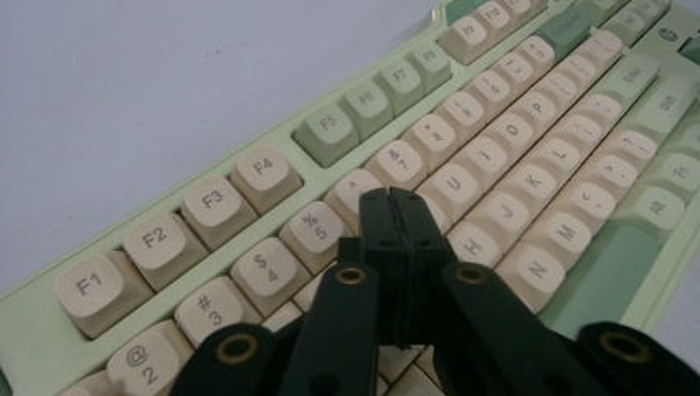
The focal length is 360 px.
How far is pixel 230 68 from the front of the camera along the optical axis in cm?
19.5

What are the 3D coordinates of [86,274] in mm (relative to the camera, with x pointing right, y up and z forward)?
(-71, -20, 95)

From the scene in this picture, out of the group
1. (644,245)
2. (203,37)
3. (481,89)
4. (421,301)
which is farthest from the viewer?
(203,37)

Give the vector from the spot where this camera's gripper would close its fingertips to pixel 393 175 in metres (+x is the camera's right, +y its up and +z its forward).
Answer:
(0.005, 0.015, 0.009)

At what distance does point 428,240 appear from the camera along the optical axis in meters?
0.077

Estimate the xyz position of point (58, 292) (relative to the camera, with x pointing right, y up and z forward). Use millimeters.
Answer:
(-76, -24, 92)

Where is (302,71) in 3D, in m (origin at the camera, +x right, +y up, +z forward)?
(-0.026, 0.070, 0.196)

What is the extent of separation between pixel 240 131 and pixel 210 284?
0.094 metres

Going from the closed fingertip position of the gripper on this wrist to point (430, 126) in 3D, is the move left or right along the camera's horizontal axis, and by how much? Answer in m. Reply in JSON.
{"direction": "right", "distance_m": 0.020}

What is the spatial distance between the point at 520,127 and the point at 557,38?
0.062 metres

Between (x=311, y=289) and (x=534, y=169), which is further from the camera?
(x=534, y=169)

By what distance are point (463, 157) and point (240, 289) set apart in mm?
89

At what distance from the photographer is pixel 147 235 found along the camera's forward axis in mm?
102

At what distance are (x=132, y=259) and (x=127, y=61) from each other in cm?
14.2

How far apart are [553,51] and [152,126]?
0.194 meters

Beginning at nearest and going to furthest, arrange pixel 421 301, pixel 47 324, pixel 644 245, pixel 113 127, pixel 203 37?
pixel 421 301 < pixel 47 324 < pixel 644 245 < pixel 113 127 < pixel 203 37

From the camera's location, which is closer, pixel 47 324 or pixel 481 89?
pixel 47 324

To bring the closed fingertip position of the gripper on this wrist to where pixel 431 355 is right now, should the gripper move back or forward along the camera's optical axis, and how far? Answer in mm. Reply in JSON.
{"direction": "back", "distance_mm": 23}

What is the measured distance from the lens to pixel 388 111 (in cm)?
13.8

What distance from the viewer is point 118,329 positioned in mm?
98

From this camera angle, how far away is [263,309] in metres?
0.101

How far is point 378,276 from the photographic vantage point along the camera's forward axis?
0.071 meters

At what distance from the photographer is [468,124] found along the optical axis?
13.7cm

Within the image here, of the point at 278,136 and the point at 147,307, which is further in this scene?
the point at 278,136

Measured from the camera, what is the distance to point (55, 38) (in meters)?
0.198

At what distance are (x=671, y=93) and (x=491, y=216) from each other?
11.6cm

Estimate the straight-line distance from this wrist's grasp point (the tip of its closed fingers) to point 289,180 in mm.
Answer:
33
